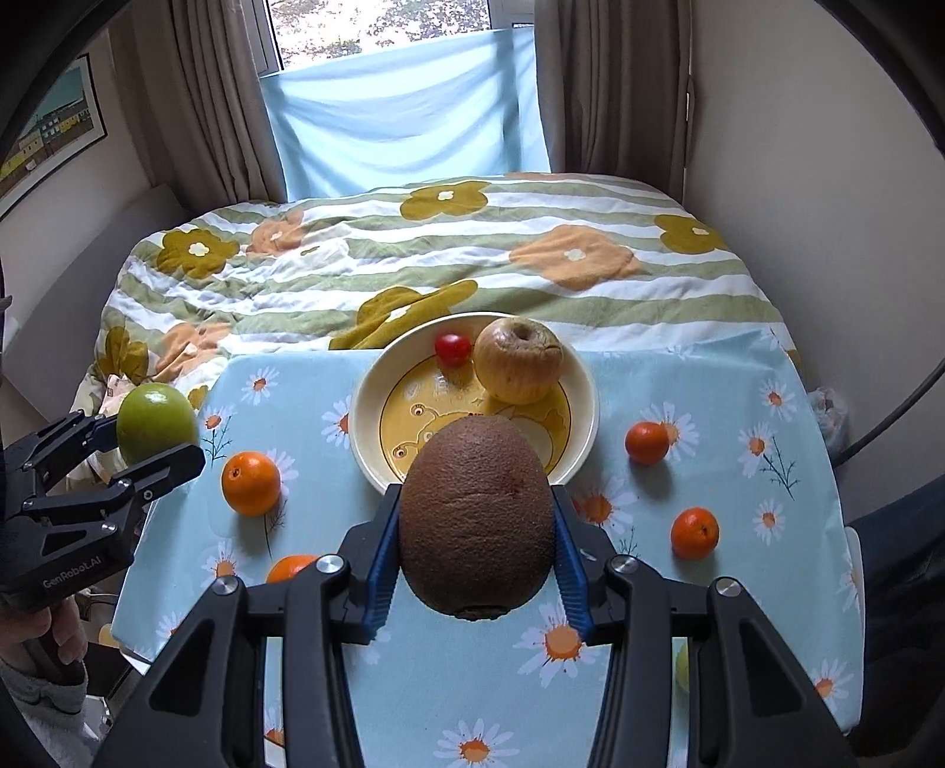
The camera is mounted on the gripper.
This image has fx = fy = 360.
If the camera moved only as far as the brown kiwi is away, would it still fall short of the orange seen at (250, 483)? yes
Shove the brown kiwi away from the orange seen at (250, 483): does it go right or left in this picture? right
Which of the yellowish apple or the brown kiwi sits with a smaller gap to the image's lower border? the brown kiwi
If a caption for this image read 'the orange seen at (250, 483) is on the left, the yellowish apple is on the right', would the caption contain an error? no
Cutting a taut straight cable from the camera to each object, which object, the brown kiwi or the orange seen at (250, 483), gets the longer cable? the orange
